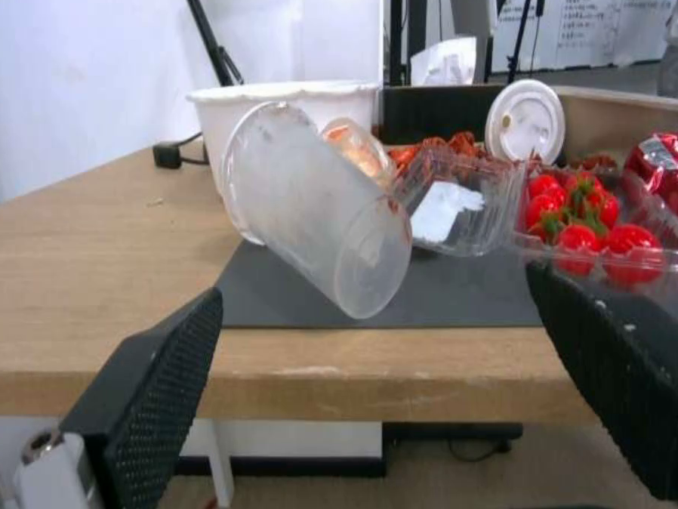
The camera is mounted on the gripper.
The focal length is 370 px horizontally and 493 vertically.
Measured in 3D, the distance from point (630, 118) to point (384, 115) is 37.3 centimetres.
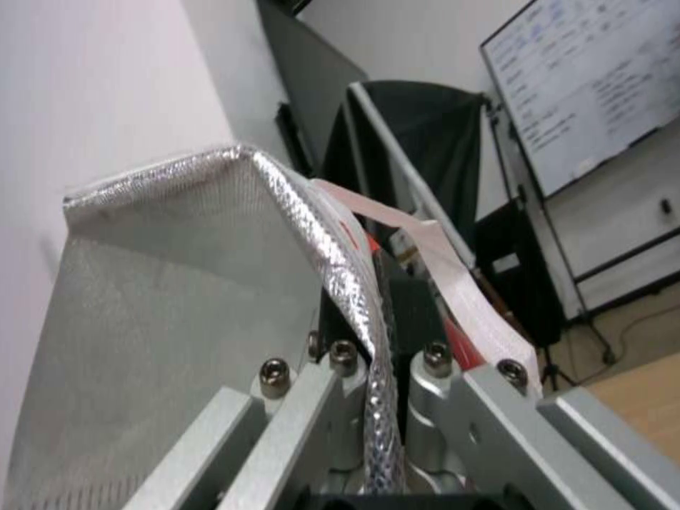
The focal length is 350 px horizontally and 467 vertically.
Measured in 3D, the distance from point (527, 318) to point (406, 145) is 184.8 centimetres.
